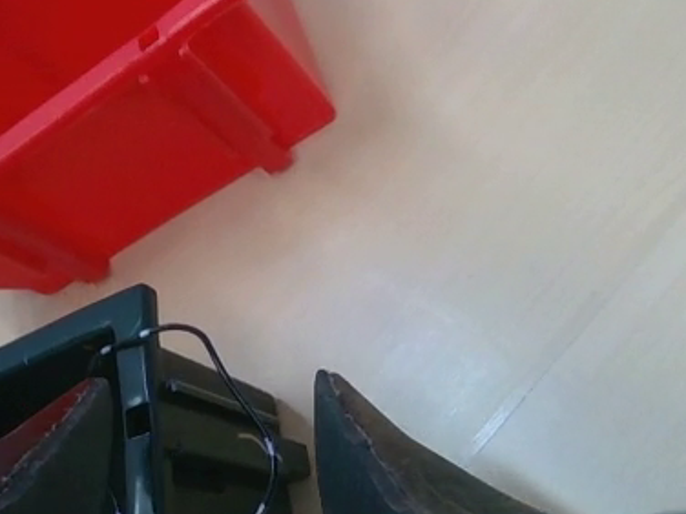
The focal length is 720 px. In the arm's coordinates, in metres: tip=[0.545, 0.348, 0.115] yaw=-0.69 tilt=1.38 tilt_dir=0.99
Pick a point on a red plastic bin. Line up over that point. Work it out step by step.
Red plastic bin: at (121, 64)
Going straight down, the gripper lands at: (362, 469)
Error right in the picture ≈ -0.027 m
Error up in the picture ≈ 0.101 m
Picture right, in the arm's axes = (cos(yaw), sin(yaw)) = (cos(-0.69), sin(-0.69)) = (0.771, -0.637)
Picture up, in the arm's axes = (-sin(yaw), cos(yaw)) = (0.637, 0.771)
Move = error right × picture right + error up × picture up = -0.027 × (0.771, -0.637) + 0.101 × (0.637, 0.771) = (0.044, 0.095) m
Goal = tip + move = (0.545, 0.348) + (0.044, 0.095) = (0.589, 0.443) m
Distance to move = √(0.044² + 0.095²) = 0.105 m
Lined up already (within 0.02 m)? 0.105 ≥ 0.02, so no
